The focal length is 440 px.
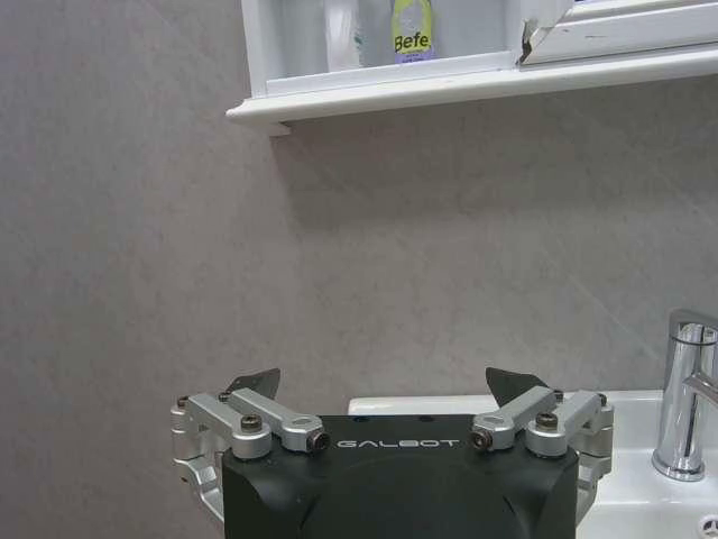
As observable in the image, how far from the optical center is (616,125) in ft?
1.689

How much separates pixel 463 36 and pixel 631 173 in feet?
0.846

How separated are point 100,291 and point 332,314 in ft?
1.150

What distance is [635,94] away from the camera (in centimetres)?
50.6

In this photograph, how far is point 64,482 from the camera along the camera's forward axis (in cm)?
71.8

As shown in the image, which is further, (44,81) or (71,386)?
(71,386)

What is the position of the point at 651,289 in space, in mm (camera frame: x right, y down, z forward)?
(362, 18, 543)

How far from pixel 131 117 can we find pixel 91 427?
18.94 inches

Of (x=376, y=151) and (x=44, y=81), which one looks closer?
(x=376, y=151)

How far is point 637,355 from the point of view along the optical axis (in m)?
0.560

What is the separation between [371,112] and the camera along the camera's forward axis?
55.0 centimetres

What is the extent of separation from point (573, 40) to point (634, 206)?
226 millimetres

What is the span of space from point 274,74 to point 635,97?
1.372ft

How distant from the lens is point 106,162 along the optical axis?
611mm

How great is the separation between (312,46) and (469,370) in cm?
46.3

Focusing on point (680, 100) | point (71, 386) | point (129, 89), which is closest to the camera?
point (680, 100)

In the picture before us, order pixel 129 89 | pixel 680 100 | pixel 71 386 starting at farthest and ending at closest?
pixel 71 386
pixel 129 89
pixel 680 100

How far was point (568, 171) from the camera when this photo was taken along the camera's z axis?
531mm

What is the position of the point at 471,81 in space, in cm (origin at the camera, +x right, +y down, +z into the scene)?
(10.8, -18.7, 42.4)

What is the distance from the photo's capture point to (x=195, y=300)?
0.629 meters

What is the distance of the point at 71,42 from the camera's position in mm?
588

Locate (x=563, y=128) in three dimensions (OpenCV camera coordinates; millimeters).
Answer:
(243, -175, 523)

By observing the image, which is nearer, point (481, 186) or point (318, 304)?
point (481, 186)
